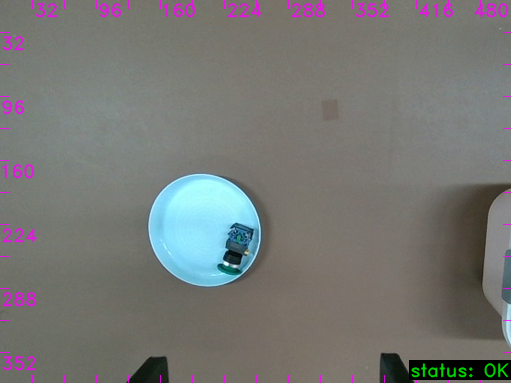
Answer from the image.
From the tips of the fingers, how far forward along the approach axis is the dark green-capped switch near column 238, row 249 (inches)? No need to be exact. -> The forward distance from the fingertips along the tool axis to the dark green-capped switch near column 238, row 249 is 16 inches.
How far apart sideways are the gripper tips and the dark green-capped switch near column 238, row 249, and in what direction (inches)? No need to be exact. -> The off-center distance of the dark green-capped switch near column 238, row 249 from the gripper centerline is 3 inches to the left.
